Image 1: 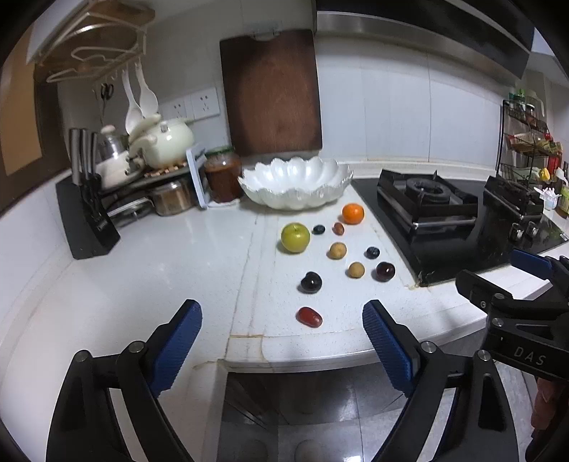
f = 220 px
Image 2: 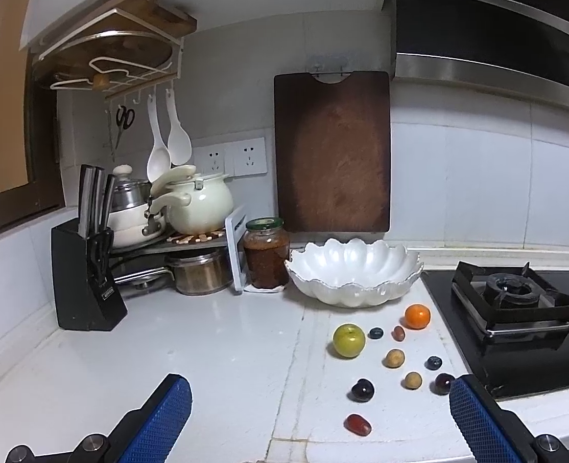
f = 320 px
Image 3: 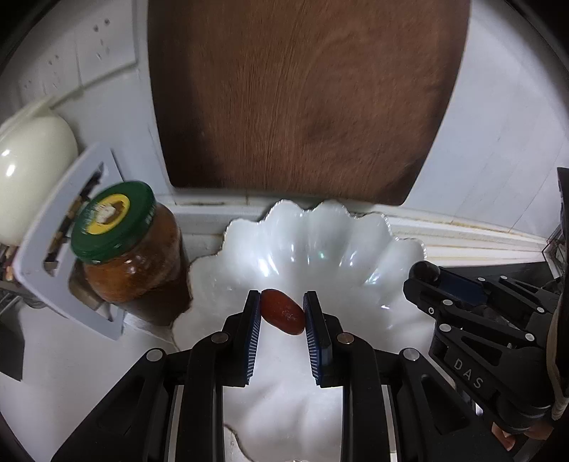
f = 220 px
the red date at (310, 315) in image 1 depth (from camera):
24.1 cm
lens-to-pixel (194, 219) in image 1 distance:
53.2 cm
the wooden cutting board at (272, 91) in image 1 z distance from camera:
53.6 cm
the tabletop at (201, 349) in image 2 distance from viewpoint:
48.6 cm
